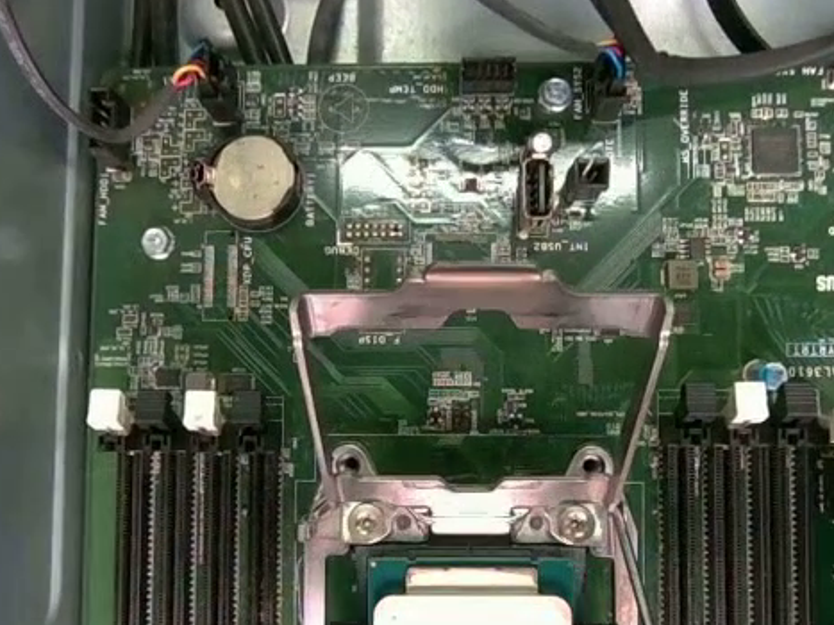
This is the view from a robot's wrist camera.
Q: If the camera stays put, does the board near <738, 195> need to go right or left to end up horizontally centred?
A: left
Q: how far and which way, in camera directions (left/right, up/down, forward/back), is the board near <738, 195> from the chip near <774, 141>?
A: left: 9 mm, then down: 13 mm, then back: 0 mm
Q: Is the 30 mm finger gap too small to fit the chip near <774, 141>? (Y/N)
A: N
